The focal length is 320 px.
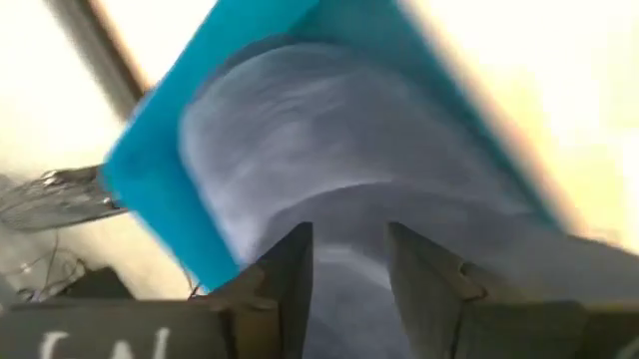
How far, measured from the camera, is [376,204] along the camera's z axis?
4.70 inches

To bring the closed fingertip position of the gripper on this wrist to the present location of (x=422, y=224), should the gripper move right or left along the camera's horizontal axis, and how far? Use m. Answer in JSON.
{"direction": "right", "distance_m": 0.025}

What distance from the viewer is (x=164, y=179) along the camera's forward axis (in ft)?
0.676

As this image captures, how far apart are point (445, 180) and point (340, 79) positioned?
2.50 inches

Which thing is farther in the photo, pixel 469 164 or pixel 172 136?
pixel 172 136

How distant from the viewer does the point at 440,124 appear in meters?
0.143

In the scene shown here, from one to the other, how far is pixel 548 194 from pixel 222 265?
0.207 meters

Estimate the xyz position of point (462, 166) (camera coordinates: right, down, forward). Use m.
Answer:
(0.056, -0.007, 0.128)

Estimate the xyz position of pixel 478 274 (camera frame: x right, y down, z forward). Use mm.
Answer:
(33, 19, 67)

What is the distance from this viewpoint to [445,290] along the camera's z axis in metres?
0.064

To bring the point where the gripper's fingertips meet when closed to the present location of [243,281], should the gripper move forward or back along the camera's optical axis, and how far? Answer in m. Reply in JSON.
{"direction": "back", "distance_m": 0.043}

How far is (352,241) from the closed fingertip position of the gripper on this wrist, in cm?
0.7

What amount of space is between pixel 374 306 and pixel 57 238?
2452 mm

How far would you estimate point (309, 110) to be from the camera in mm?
142

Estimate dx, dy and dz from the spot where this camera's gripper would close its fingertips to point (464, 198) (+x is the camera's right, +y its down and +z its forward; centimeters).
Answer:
(4.2, -1.3, 0.7)

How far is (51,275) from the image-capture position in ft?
6.869

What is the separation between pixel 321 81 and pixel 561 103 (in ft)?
0.370

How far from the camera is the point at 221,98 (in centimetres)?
16.0

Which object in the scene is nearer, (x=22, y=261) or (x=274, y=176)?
(x=274, y=176)

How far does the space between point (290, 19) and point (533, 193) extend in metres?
0.156

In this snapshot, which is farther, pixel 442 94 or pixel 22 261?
pixel 22 261

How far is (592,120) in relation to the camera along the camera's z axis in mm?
149

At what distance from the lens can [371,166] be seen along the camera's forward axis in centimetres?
12.7

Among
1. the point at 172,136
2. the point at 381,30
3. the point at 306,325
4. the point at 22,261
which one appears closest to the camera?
the point at 306,325

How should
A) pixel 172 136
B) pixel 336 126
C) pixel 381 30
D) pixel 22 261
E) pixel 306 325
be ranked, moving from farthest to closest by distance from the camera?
pixel 22 261, pixel 172 136, pixel 381 30, pixel 336 126, pixel 306 325

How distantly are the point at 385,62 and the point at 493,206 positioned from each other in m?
0.091

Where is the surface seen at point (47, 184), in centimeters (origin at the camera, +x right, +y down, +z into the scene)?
(-78.6, 0.7, 91.4)
